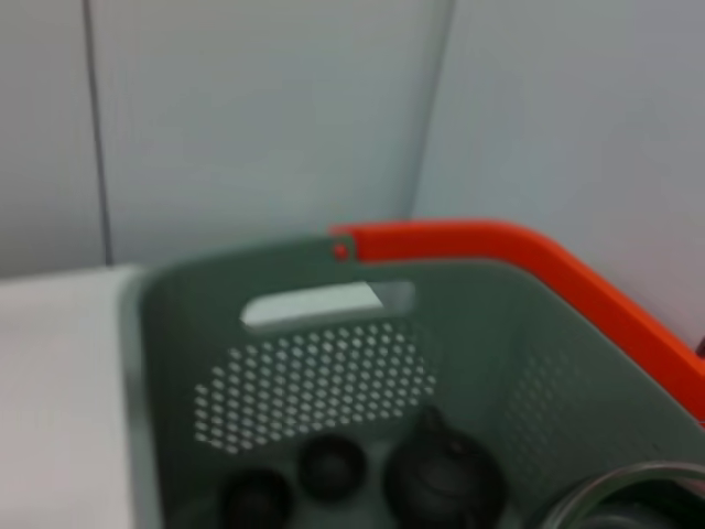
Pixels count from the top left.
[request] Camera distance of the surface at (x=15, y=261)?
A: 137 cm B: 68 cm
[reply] B
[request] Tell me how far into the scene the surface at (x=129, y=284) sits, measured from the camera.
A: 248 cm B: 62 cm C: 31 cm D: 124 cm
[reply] C
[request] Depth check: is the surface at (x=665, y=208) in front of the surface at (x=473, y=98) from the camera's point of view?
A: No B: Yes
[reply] B
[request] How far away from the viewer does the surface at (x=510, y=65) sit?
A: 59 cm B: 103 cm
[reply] A
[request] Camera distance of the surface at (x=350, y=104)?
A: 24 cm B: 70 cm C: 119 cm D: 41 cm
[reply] B
